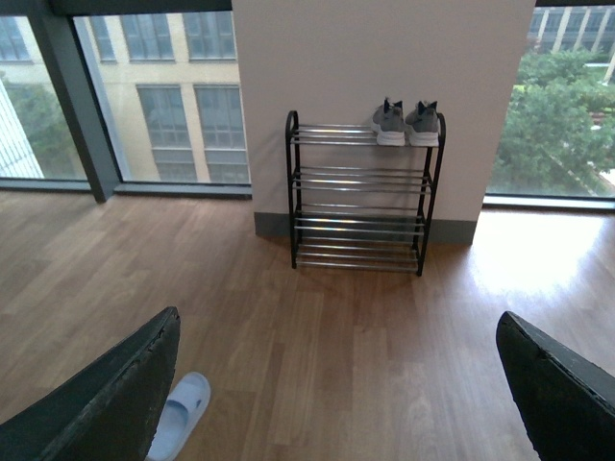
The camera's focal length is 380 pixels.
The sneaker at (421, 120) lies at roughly 114 cm from the camera.
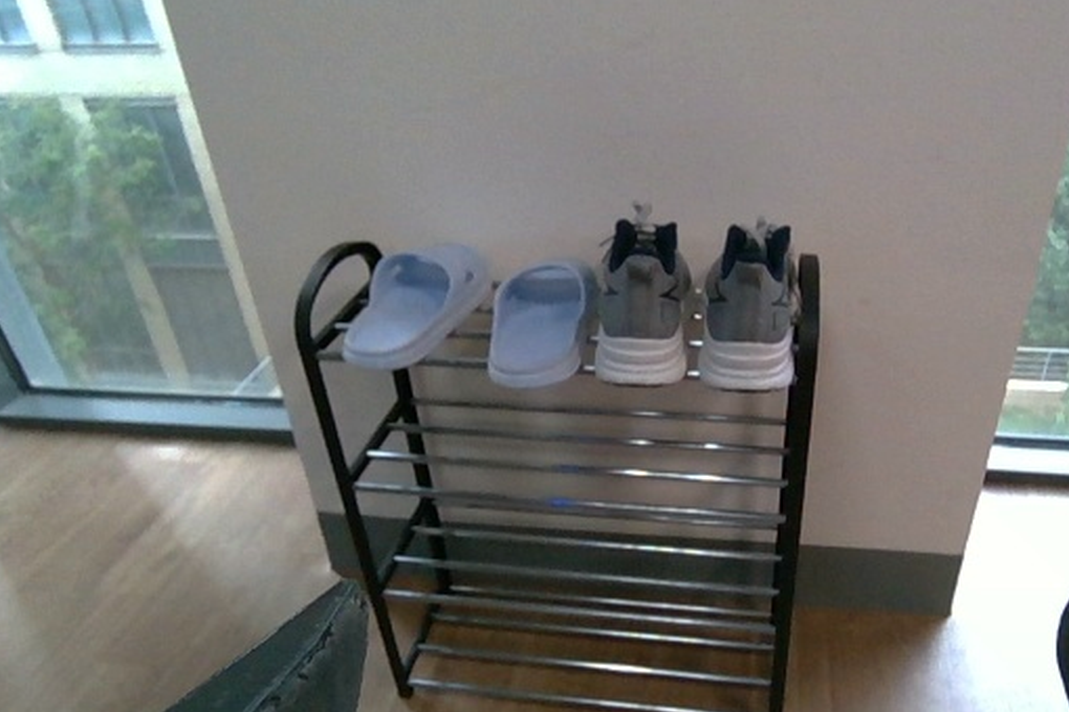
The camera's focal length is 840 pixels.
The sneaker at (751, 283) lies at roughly 68 cm from the camera.
